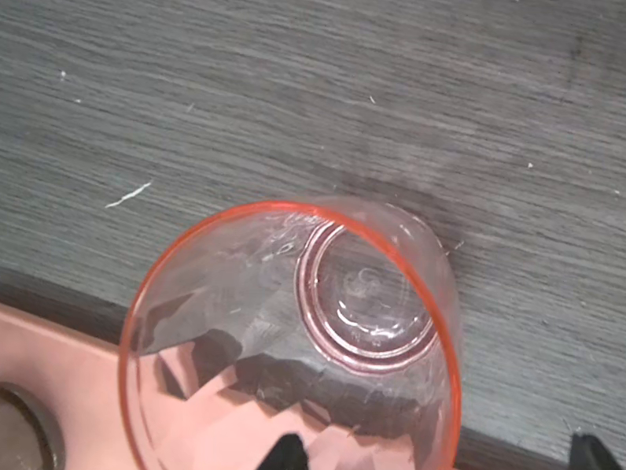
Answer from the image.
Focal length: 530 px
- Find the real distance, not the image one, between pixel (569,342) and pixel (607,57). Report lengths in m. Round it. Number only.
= 0.10
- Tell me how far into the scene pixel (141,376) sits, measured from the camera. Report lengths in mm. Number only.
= 150
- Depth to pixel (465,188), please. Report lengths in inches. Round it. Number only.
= 8
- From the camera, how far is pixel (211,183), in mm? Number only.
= 234
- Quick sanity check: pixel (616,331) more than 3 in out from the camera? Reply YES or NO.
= YES.
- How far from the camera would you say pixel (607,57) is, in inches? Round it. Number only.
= 7
